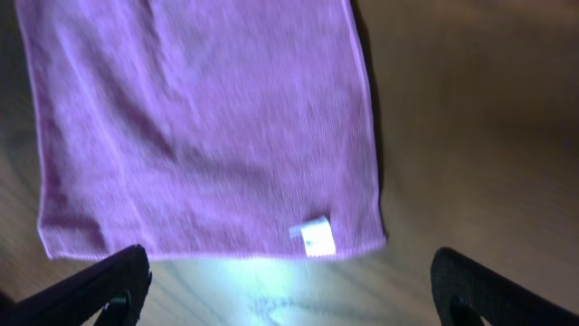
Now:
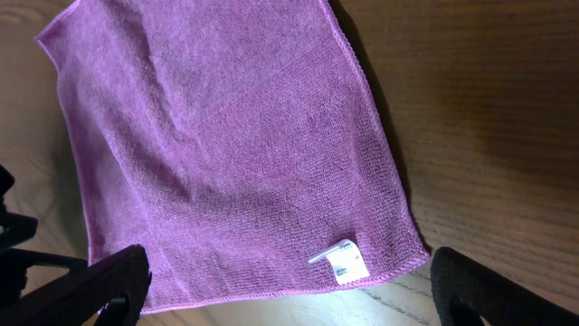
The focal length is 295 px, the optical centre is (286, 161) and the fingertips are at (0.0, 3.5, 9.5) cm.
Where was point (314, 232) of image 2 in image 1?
[295, 207]
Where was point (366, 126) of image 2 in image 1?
[361, 125]
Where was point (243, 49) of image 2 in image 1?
[256, 23]
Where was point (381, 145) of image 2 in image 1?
[369, 144]
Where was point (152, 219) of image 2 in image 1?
[128, 170]
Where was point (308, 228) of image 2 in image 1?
[289, 203]
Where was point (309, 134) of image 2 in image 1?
[306, 119]
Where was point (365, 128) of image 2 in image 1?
[359, 126]
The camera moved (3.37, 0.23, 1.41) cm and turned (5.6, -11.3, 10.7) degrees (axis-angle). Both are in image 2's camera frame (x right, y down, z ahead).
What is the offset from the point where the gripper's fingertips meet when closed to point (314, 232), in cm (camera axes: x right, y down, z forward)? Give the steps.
In image 1: (295, 207)
Lens distortion: small
Corrected for the turn = (295, 207) rotated by (-5.6, 11.3, -10.7) degrees = (367, 231)
Parallax in x = 367 - 314 = 53 px
Pixels from centre = 367 - 286 = 81 px
Depth = (focal length × move right - pixels from centre × move ahead) / parallax = (295 × 3.37 - 81 × 1.41) / 53 = (994.15 - 114.21) / 53 = 879.94 / 53 = 16.6 cm
Right of the camera = (x - centre x) × depth / focal length = (314 - 286) × 16.6 / 295 = 1.6 cm
Down from the camera = (y - centre y) × depth / focal length = (232 - 161) × 16.6 / 295 = 4.0 cm
Offset = (right, down, depth) - fingertips = (1.6, 4.0, 16.6) - (0.0, 3.5, 9.5) = (1.6, 0.5, 7.1) cm
Between the fingers? no
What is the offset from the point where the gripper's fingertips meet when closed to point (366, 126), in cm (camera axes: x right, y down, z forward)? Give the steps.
In image 1: (361, 125)
Lens distortion: small
Corrected for the turn = (361, 125) rotated by (-5.6, 11.3, -10.7) degrees = (420, 133)
Parallax in x = 420 - 366 = 54 px
Pixels from centre = 420 - 286 = 134 px
Depth = (focal length × move right - pixels from centre × move ahead) / parallax = (295 × 3.37 - 134 × 1.41) / 54 = (994.15 - 188.94) / 54 = 805.21 / 54 = 14.9 cm
Right of the camera = (x - centre x) × depth / focal length = (366 - 286) × 14.9 / 295 = 4.0 cm
Down from the camera = (y - centre y) × depth / focal length = (126 - 161) × 14.9 / 295 = -1.8 cm
Offset = (right, down, depth) - fingertips = (4.0, -1.8, 14.9) - (0.0, 3.5, 9.5) = (4.0, -5.3, 5.4) cm
Between the fingers? no
